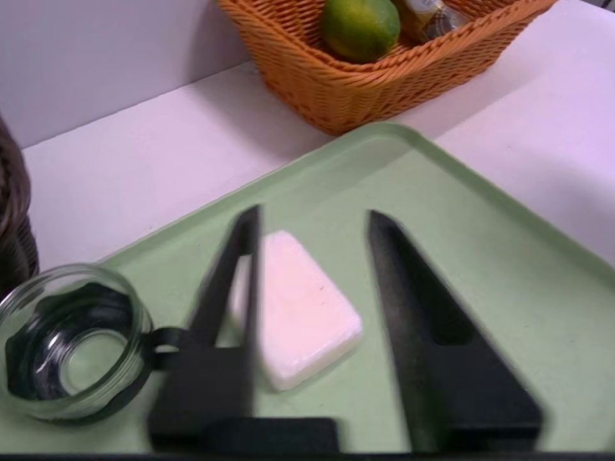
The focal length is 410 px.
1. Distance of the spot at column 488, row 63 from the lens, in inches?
About 16.9 inches.
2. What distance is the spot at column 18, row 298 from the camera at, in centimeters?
About 20.4 centimeters.
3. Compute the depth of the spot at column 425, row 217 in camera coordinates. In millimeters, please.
About 315 millimeters.
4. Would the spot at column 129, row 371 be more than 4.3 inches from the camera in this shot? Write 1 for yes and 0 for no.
1
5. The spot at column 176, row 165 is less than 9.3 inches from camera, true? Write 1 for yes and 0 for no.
0
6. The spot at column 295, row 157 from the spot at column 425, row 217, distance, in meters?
About 0.118 meters.
